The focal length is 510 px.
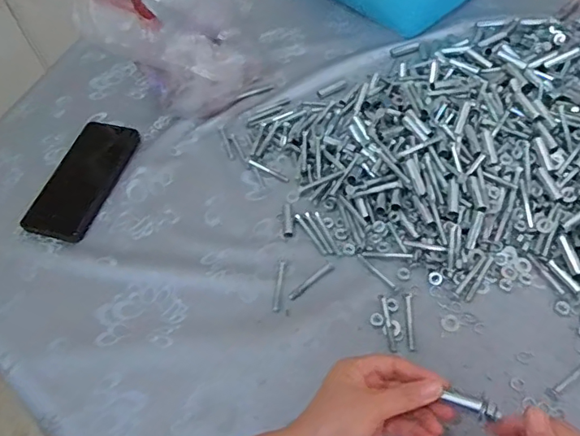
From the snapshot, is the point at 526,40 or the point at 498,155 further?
the point at 526,40

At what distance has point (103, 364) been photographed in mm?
484

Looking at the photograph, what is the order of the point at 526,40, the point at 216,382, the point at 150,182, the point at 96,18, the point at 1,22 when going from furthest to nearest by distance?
1. the point at 1,22
2. the point at 526,40
3. the point at 150,182
4. the point at 96,18
5. the point at 216,382

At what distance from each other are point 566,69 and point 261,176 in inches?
14.91

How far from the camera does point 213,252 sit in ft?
1.783

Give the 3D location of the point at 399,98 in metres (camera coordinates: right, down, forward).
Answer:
(0.134, -0.146, 0.626)

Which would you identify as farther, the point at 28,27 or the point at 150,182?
the point at 28,27

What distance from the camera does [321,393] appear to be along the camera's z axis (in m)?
0.397

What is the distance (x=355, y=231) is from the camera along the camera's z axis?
54.1 cm

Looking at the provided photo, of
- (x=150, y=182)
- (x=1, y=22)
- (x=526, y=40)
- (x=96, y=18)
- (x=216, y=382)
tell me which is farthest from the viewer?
(x=1, y=22)

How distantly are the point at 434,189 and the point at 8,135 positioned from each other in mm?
531

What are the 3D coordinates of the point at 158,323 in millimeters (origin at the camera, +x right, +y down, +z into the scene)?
(-129, 103, 501)

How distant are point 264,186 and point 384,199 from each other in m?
0.139

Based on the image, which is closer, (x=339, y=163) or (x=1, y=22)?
(x=339, y=163)

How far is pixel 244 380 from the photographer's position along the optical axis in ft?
1.519

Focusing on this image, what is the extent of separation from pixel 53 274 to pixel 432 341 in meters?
0.392

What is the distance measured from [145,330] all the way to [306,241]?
18.5 cm

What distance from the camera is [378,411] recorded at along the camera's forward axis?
1.256 feet

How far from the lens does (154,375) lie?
0.473 m

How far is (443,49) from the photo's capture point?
0.672 meters

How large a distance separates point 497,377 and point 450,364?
1.62 inches

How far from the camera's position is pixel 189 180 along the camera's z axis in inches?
23.79

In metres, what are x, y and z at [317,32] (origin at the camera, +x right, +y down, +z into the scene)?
(0.040, -0.272, 0.752)
